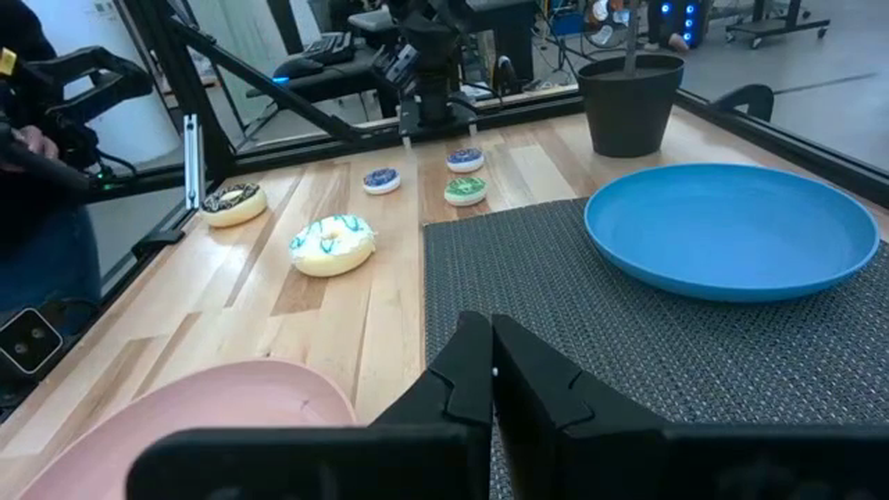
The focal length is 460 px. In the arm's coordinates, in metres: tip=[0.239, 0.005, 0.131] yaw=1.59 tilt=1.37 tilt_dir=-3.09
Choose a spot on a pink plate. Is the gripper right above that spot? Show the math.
Pink plate: at (267, 393)
Spot straight below the gripper: below the image
Gap right in the image ≈ -0.148 m
Gap up in the image ≈ 0.123 m
Image right, in the arm's axes = (cos(yaw), sin(yaw)) = (cos(1.59), sin(1.59)) = (-0.019, 1.000)
Image up, in the arm's axes = (-sin(yaw), cos(yaw)) = (-1.000, -0.019)
Move = gap right × image right + gap up × image up = -0.148 × (-0.019, 1.000) + 0.123 × (-1.000, -0.019) = (-0.120, -0.150) m
New position = tip + move = (0.239, 0.005) + (-0.120, -0.150) = (0.119, -0.145) m
Length of the move = √((-0.120)² + (-0.150)²) = 0.192 m
Lined up (within 0.02 m)? 0.192 ≥ 0.02, so no
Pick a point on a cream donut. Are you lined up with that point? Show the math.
Cream donut: at (331, 245)
Spot straight below the gripper: below the image
Gap right in the image ≈ -0.136 m
Gap up in the image ≈ 0.283 m
Image right, in the arm's axes = (cos(yaw), sin(yaw)) = (cos(1.59), sin(1.59)) = (-0.019, 1.000)
Image up, in the arm's axes = (-sin(yaw), cos(yaw)) = (-1.000, -0.019)
Move = gap right × image right + gap up × image up = -0.136 × (-0.019, 1.000) + 0.283 × (-1.000, -0.019) = (-0.280, -0.141) m
New position = tip + move = (0.239, 0.005) + (-0.280, -0.141) = (-0.041, -0.136) m
Length of the move = √((-0.280)² + (-0.141)²) = 0.313 m
Lined up (within 0.02 m)? 0.313 ≥ 0.02, so no
